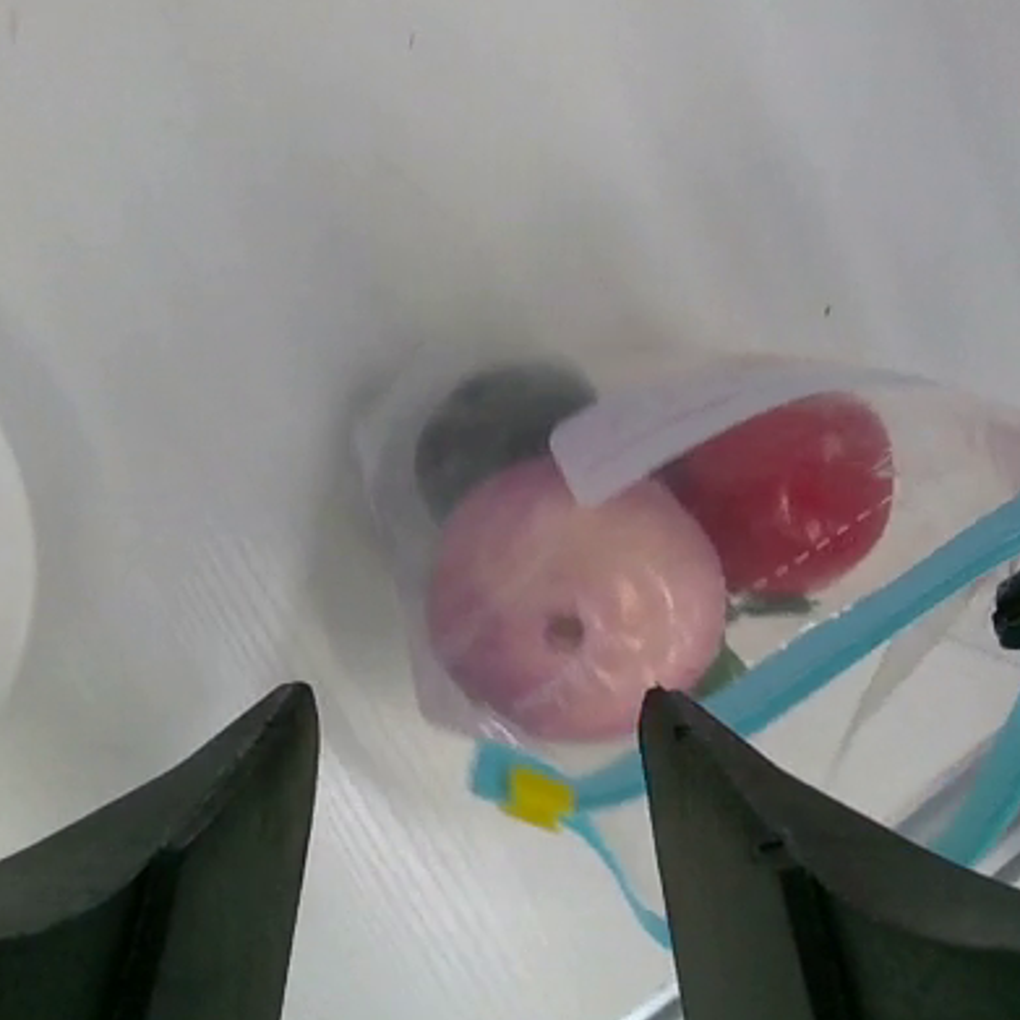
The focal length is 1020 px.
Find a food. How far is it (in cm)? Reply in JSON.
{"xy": [567, 609], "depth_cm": 26.6}
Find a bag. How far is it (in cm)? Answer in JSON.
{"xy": [776, 538], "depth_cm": 29.9}
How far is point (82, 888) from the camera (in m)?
0.077
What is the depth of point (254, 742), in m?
0.117
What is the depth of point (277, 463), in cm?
33.8
